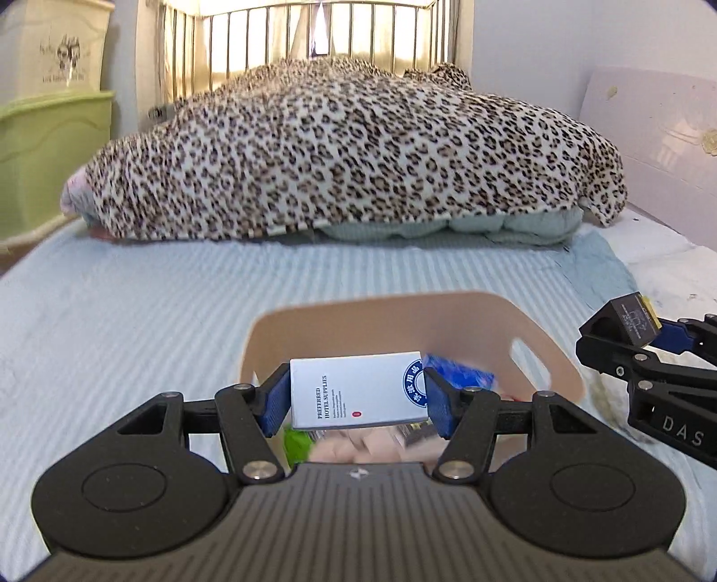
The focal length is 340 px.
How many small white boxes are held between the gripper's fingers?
The gripper is holding one small white box.
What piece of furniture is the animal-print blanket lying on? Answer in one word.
Bed
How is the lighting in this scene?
Bright, with light from the window
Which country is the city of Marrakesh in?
Marrakesh is in Morocco.
Depth order question: does the pale blue striped bed sheet at <135, 314> come after the beige plastic basket at <550, 354> going away from the camera? Answer in JSON.
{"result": true}
